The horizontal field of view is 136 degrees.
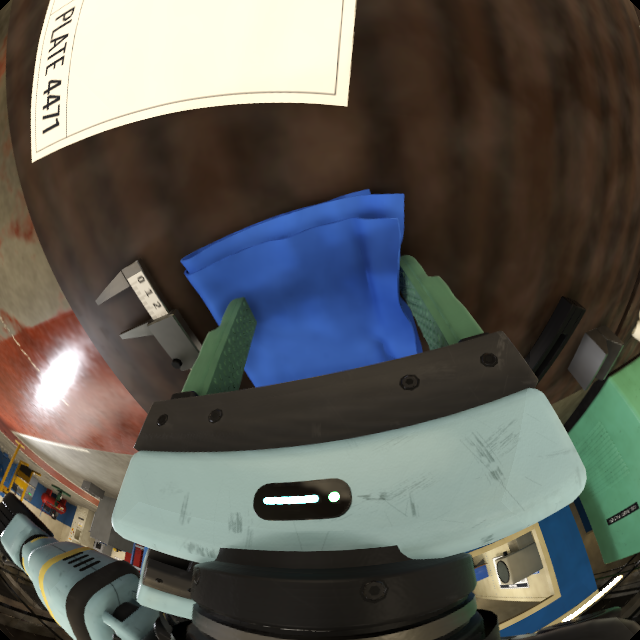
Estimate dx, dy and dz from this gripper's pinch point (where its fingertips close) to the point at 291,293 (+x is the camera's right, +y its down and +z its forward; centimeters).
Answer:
(-1.7, 0.1, -0.2)

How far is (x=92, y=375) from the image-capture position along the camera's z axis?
1.332 metres

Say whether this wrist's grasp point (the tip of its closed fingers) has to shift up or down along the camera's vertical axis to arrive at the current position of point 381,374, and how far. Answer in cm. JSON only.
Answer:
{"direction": "down", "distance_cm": 2.9}

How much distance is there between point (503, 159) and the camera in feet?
0.367

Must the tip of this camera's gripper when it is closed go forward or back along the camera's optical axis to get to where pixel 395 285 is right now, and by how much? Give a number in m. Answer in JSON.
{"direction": "back", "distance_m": 0.024}

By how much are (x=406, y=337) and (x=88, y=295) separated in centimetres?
22.4

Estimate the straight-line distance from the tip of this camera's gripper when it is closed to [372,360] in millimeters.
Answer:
59

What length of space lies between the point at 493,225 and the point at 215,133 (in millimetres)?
166

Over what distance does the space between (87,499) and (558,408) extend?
9837 millimetres

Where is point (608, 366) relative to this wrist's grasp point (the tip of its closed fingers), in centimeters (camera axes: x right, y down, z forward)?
(35.1, 7.3, 3.5)

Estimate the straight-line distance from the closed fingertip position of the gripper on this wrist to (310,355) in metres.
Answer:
0.045

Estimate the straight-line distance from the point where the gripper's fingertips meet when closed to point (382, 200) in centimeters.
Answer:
6.1

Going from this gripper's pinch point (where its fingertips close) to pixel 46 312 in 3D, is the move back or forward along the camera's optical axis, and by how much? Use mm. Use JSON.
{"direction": "forward", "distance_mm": 881}

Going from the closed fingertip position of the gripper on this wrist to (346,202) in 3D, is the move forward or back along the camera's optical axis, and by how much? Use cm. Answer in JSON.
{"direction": "back", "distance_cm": 3.0}

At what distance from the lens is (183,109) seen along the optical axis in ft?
0.302

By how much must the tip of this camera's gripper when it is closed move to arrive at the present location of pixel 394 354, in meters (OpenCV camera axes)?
(0.047, 0.038, 0.014)

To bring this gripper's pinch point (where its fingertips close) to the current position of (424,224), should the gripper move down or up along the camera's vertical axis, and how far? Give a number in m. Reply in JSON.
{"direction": "up", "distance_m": 0.037}

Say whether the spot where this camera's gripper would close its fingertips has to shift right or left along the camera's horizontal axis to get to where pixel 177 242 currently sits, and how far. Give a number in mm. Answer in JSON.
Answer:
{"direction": "left", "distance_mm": 82}

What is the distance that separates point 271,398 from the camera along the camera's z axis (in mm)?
66

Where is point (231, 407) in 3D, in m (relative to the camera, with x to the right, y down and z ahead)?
(-0.024, 0.023, 0.067)
